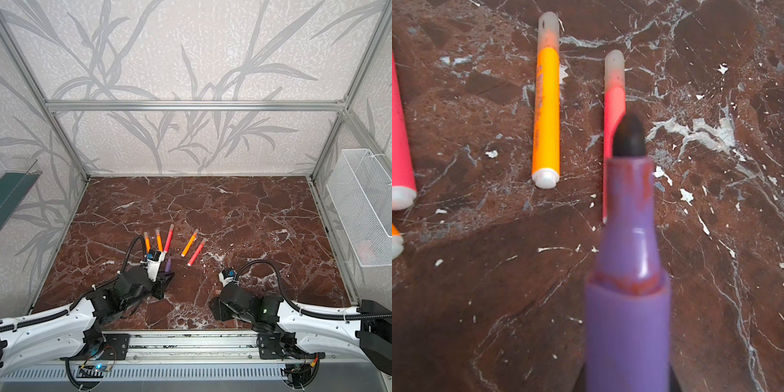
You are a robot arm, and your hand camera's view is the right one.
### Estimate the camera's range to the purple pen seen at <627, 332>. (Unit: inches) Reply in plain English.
Around 2.0 in.

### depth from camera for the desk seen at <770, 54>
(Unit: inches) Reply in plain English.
About 12.5 in from the camera.

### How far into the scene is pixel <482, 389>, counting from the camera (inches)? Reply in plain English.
Looks like 6.0 in.

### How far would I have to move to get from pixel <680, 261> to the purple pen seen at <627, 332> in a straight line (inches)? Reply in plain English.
Around 6.1 in.

